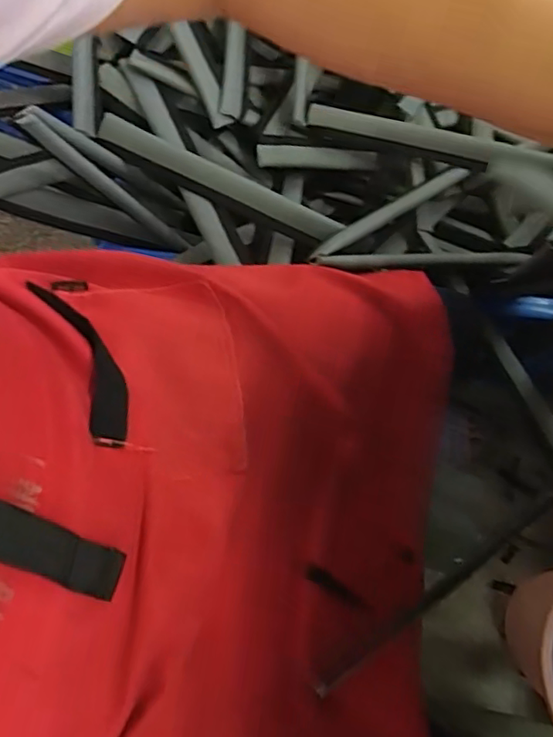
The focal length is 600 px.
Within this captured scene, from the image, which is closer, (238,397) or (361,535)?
(238,397)

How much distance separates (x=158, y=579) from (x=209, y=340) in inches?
6.38

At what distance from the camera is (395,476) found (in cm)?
50.9

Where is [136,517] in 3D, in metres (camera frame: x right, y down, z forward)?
(-0.080, 0.084, 0.359)

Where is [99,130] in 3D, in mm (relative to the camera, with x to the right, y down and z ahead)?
(-169, -228, 559)

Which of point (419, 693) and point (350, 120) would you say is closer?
point (419, 693)

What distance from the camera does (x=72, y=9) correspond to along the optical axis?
0.208 metres

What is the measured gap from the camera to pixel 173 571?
0.373m

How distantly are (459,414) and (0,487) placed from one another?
786 millimetres

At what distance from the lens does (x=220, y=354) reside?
1.452 feet

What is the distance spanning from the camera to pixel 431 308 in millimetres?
490

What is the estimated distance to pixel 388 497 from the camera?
0.511 metres

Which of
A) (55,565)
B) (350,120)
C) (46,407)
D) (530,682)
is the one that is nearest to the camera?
(55,565)

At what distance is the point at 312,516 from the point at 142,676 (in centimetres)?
17.7

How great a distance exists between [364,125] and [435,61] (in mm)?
412

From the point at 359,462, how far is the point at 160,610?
0.198m

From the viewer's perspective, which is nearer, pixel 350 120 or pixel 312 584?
pixel 312 584

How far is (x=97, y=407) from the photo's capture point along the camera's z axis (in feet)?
1.192

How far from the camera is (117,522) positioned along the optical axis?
1.137 ft

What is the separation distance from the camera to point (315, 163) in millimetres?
623

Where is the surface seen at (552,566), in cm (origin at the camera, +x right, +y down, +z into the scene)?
(40.6, 28.7, 91.5)

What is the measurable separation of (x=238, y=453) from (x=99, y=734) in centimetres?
17.7

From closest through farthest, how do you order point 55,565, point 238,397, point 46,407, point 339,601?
point 55,565 < point 46,407 < point 238,397 < point 339,601
